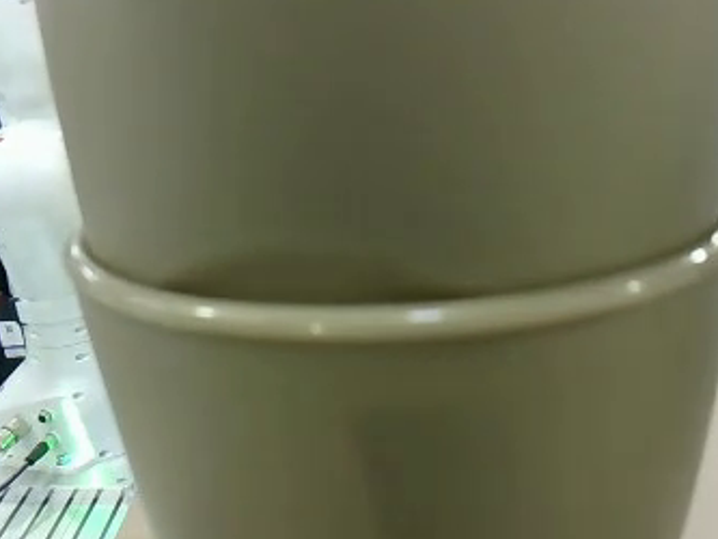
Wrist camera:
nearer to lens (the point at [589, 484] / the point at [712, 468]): The point at [589, 484].
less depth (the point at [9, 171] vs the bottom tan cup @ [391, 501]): The bottom tan cup @ [391, 501].
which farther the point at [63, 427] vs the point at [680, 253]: The point at [63, 427].
